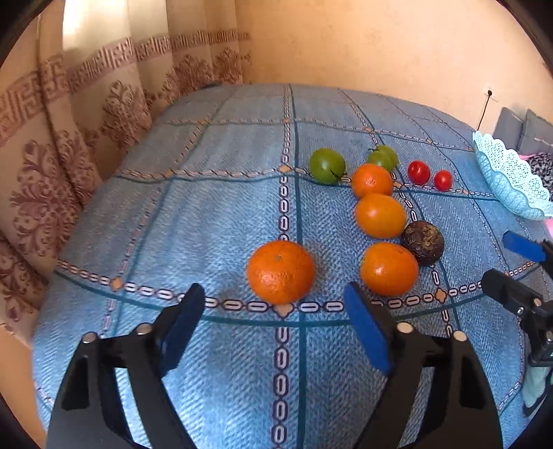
### Going left to right through the image, is the green fruit located at [327, 164] the first of the green fruit located at [327, 164] and the dark wrinkled fruit located at [421, 237] you would count?
yes

### Sweeping sideways from the photo's centre, which direction gets you to the edge without ever passing the green tomato located at [389, 150], left or right?
left

### Taking horizontal pixel position as a number rising toward the right, does the green fruit located at [327, 164] score higher than the dark wrinkled fruit located at [421, 237]?
no

### Printing this photo line by line beginning at the top, would the dark wrinkled fruit located at [421, 237] start printing earlier than the green tomato located at [389, 150]?
no

### Would cropping away the right half of this picture keep the green tomato located at [389, 150] in view?
no

